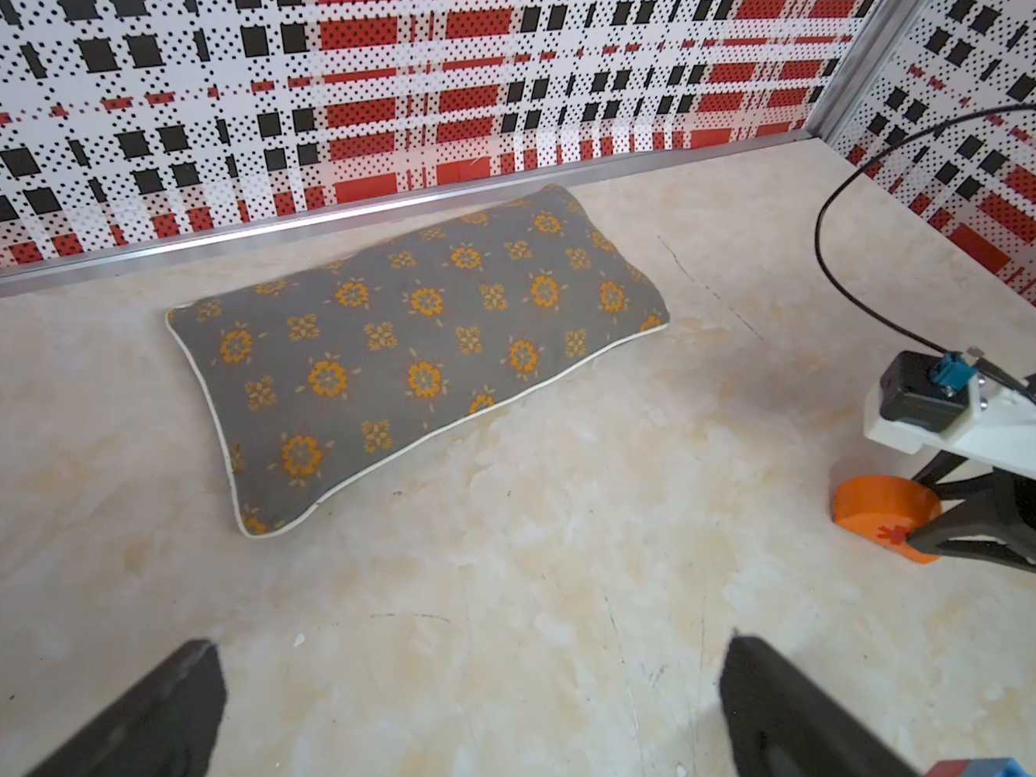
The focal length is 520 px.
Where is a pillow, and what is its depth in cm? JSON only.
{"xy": [350, 357], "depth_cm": 34.3}
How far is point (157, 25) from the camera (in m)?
0.377
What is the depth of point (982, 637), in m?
0.351
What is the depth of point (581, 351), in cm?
41.7
